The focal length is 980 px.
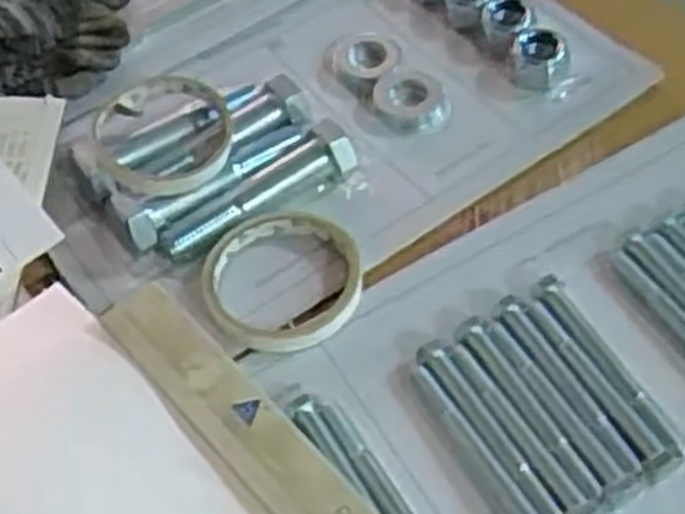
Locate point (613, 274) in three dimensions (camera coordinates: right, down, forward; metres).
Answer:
(0.149, 0.010, 0.543)

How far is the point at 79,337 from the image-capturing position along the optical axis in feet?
1.604

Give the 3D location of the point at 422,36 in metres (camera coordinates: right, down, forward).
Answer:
(0.055, -0.151, 0.680)

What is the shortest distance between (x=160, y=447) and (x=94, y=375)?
0.055 meters

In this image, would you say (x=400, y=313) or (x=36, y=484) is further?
(x=400, y=313)

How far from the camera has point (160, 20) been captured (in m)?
0.696

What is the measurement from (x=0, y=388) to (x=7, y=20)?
10.04 inches

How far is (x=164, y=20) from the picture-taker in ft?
2.286

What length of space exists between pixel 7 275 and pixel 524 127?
0.324 metres

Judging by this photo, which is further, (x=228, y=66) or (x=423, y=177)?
(x=228, y=66)

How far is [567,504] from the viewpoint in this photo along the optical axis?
462mm

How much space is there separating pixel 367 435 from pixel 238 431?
77 mm

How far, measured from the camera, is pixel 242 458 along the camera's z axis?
0.440 meters

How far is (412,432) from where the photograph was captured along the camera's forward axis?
496 millimetres

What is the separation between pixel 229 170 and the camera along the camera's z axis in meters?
0.590

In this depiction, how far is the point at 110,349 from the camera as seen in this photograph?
48.2 cm

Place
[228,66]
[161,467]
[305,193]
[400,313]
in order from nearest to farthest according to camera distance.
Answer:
1. [161,467]
2. [400,313]
3. [305,193]
4. [228,66]

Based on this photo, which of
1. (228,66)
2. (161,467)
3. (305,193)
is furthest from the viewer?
(228,66)

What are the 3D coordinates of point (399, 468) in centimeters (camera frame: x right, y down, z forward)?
(2.8, 10.5, 48.4)

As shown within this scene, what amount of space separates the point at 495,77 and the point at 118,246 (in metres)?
0.272

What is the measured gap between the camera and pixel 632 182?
1.897 feet

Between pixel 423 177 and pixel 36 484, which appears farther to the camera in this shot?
pixel 423 177

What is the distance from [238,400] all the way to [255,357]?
7.3 centimetres
